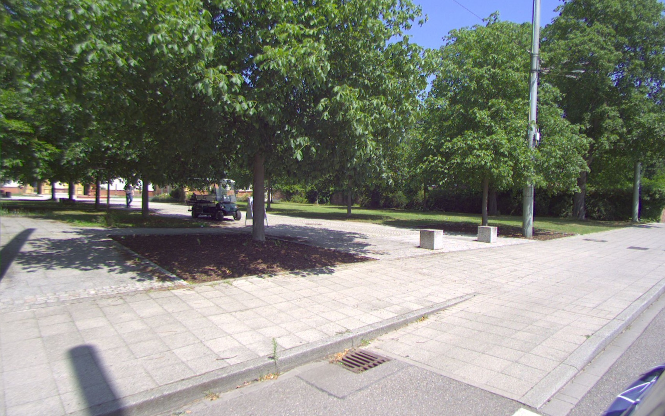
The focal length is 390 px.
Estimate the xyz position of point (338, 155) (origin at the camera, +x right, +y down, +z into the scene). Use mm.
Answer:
(128, -1052, 8011)

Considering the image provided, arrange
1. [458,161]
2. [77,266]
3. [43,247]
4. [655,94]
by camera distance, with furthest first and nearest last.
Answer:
[655,94] → [458,161] → [43,247] → [77,266]

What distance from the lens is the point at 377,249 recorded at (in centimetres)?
961

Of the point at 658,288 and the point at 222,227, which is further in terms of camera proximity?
the point at 222,227

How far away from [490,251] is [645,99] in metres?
17.4

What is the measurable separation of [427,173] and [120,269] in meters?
12.9

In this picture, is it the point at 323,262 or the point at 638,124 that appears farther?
the point at 638,124

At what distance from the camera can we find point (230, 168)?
10.5 metres

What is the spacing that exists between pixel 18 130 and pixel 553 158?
71.5ft

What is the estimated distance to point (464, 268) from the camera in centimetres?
782

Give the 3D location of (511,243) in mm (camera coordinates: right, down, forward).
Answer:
(5286, 996, 11551)

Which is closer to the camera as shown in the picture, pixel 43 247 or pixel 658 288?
pixel 658 288

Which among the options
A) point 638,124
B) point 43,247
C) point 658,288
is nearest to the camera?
point 658,288

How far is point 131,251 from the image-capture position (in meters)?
7.56

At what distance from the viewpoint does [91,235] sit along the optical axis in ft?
29.5

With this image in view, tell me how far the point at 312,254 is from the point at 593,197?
96.6 ft

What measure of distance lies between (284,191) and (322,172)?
48.8 metres

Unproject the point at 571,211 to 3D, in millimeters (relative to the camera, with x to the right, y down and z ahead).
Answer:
(17977, 279, 29645)

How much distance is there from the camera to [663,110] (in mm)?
20228

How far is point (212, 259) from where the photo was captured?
7.26 metres

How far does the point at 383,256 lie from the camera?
855 cm

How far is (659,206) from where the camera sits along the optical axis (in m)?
27.1

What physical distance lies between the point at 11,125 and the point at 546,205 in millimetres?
33564
